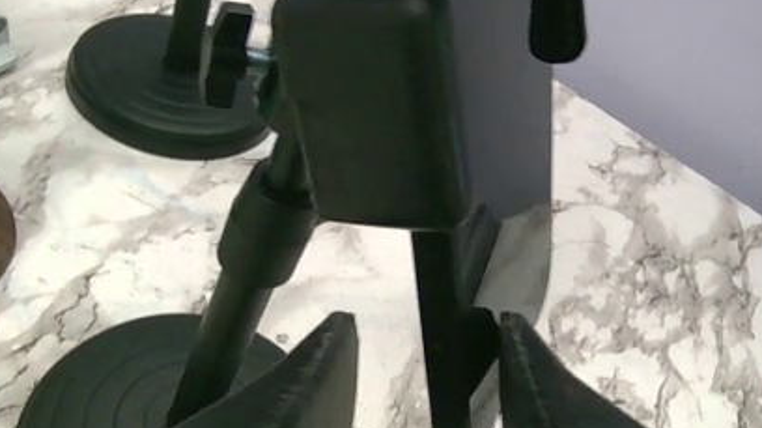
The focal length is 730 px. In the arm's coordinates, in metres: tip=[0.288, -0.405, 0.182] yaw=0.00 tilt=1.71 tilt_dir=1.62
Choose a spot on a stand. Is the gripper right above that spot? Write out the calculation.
Stand: at (131, 68)
Where the gripper would land: (426, 329)
Offset right in the picture ≈ -0.127 m
Offset up in the picture ≈ 0.254 m
Picture right, in the arm's axes = (cos(yaw), sin(yaw)) = (cos(0.00), sin(0.00)) = (1.000, 0.000)
Picture up, in the arm's axes = (-sin(yaw), cos(yaw)) = (0.000, 1.000)
Move = offset right × picture right + offset up × picture up = -0.127 × (1.000, 0.000) + 0.254 × (0.000, 1.000) = (-0.127, 0.254) m
Target = tip + move = (0.288, -0.405) + (-0.127, 0.254) = (0.161, -0.151) m
Distance to move = √((-0.127)² + 0.254²) = 0.284 m
Lined up (within 0.02 m)? 0.284 ≥ 0.02, so no
